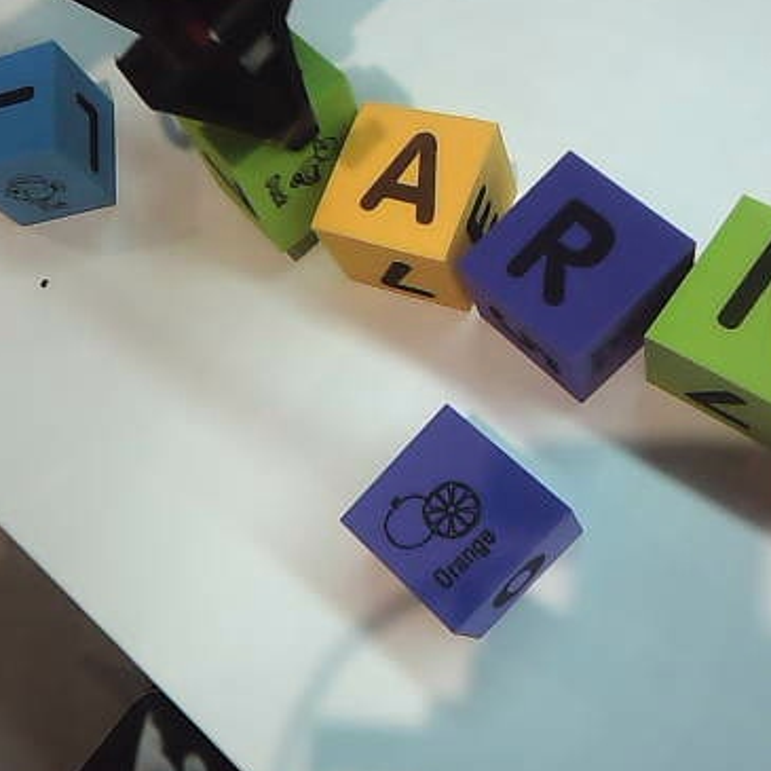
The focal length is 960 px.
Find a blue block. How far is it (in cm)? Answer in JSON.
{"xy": [34, 144], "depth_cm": 40.1}
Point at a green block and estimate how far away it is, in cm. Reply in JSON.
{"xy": [275, 182], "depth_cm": 35.5}
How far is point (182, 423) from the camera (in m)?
0.41
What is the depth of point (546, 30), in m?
0.39
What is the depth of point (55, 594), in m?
1.40
